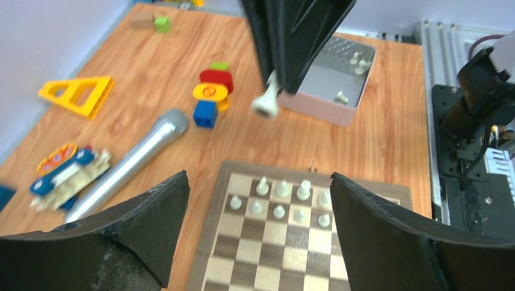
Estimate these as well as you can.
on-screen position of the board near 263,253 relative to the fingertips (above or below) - below
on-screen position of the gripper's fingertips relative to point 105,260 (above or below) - above
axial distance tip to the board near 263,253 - 3 centimeters
